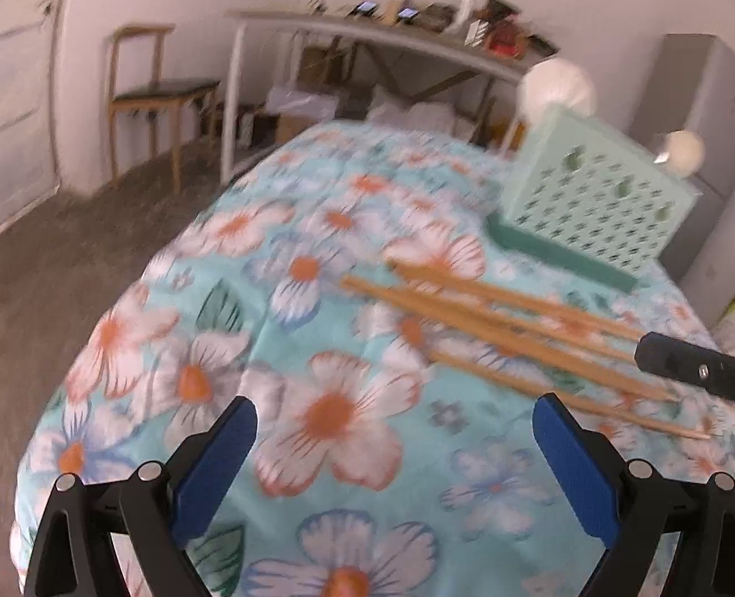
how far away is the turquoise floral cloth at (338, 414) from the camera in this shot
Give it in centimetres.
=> Around 13.4 centimetres.
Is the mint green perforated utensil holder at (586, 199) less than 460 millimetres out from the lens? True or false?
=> True
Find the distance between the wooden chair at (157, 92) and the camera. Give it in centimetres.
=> Maybe 94.7 centimetres.
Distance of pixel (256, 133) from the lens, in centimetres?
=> 167.0 centimetres or so.
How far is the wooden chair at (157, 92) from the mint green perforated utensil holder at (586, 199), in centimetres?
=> About 138.2 centimetres apart.
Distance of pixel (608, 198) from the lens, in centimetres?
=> Looks like 24.3 centimetres.
